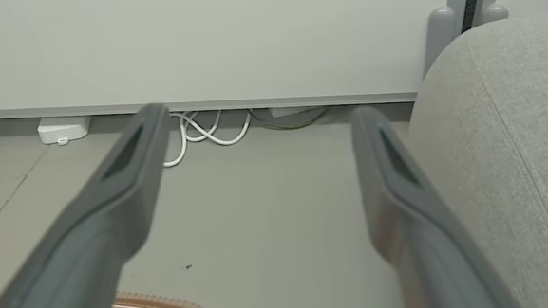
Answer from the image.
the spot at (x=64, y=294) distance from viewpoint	67 millimetres
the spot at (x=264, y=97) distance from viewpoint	841 millimetres
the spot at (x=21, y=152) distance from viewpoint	902 millimetres
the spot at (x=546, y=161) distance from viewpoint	301 millimetres
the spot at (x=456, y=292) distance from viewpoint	67 millimetres
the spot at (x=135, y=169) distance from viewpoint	87 millimetres
